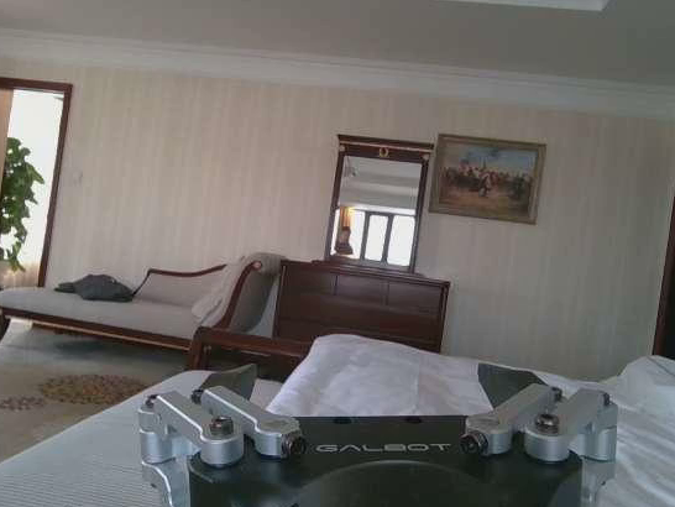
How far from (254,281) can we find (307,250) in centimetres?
69.2

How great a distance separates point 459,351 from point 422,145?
5.110 feet

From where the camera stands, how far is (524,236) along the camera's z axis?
358.6 centimetres

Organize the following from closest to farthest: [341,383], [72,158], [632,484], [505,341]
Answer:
[632,484], [341,383], [505,341], [72,158]

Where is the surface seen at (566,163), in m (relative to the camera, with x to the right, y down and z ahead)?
(1.687, -0.661, 3.566)

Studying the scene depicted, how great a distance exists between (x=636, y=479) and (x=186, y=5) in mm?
3528

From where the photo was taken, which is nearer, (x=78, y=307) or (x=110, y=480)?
(x=110, y=480)

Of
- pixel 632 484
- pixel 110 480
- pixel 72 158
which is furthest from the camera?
pixel 72 158

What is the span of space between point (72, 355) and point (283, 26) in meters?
2.683

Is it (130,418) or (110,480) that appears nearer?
(110,480)

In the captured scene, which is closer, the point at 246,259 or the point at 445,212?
the point at 246,259

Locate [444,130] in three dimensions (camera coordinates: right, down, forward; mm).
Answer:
(807, -930, 3684)

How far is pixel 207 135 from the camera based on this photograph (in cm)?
390.9

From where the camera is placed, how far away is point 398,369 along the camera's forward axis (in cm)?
135.2

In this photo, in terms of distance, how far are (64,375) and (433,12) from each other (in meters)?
3.082

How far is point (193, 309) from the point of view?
3.435 meters

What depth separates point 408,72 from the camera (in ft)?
12.227

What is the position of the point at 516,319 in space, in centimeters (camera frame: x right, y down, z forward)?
(131.8, 48.7, 356.9)

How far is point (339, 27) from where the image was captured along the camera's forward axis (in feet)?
10.753

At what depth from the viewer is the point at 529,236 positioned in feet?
11.746

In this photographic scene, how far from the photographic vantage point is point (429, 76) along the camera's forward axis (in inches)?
145.96

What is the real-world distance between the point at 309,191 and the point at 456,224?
1.150 meters

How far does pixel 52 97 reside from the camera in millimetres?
4181
